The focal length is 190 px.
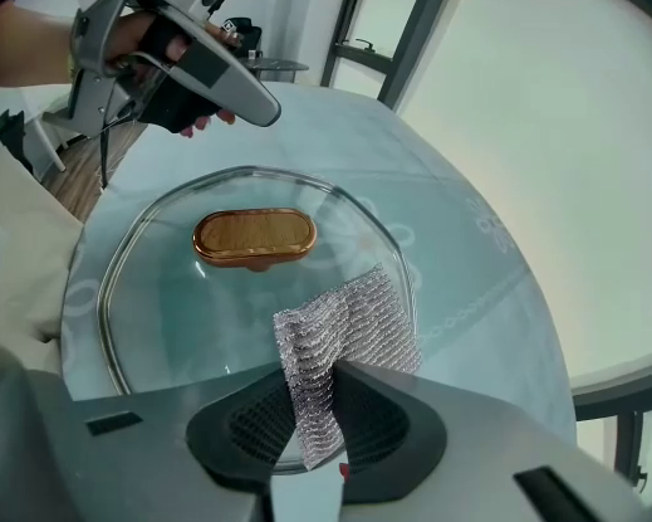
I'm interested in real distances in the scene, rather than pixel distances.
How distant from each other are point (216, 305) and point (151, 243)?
0.101 metres

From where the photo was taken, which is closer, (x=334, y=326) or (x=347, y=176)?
(x=334, y=326)

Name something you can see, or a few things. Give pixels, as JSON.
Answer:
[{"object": "silver mesh scrubber", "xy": [343, 321]}]

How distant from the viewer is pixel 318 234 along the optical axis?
20.9 cm

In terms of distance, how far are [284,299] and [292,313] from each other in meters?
0.067

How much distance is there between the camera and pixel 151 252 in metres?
0.146

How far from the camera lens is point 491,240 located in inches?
12.62

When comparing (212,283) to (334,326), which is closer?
(334,326)

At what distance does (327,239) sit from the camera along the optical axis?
208 mm

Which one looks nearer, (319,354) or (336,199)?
(319,354)

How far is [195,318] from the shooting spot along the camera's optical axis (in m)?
0.133

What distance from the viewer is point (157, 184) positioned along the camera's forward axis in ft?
0.613

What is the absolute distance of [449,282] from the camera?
0.748ft

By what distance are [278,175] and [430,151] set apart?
46.9cm

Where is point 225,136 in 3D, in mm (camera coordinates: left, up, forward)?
(169, 215, 269)

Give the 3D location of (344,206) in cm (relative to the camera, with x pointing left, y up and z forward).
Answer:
(-2.5, 7.0, 24.1)

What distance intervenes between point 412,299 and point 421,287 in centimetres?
2.5

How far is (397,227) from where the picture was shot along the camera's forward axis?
25.1cm
